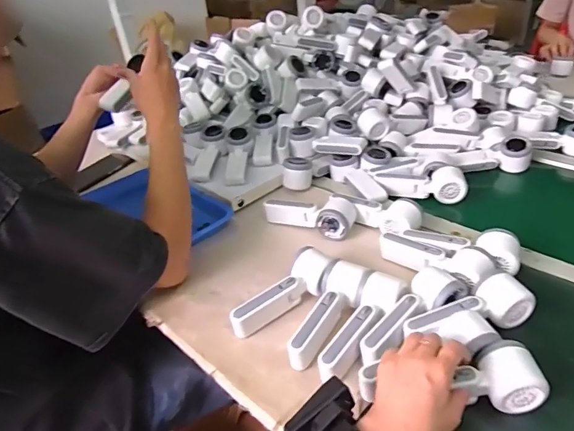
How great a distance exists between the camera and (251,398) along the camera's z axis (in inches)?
20.36

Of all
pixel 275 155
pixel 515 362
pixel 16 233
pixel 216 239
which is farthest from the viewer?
pixel 275 155

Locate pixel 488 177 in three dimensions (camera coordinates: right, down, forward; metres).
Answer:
(0.419, -0.079, 0.880)

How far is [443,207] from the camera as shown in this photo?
2.687 feet

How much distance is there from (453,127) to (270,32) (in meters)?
0.605

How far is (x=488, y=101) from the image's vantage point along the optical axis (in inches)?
39.89

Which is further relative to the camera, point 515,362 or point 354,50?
point 354,50

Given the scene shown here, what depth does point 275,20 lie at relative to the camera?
3.996 ft

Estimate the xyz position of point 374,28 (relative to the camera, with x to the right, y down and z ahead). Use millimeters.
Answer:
(238, -504, 1159)

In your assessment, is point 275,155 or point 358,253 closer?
point 358,253

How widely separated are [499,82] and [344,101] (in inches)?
14.20

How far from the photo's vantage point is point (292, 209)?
0.769 m

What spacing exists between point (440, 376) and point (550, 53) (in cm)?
141.0

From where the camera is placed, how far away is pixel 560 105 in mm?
1031

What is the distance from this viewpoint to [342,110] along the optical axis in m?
1.029

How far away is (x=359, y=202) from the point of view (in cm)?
74.0

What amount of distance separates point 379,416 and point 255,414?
0.170 meters

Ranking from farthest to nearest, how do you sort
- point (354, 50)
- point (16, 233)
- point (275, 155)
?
point (354, 50)
point (275, 155)
point (16, 233)

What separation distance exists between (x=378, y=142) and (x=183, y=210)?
0.459 meters

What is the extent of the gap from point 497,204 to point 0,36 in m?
0.940

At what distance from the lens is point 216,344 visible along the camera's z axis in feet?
1.860

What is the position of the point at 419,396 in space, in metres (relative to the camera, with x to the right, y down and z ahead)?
(0.121, 0.163, 0.388)

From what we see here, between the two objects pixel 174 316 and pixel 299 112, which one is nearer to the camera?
pixel 174 316
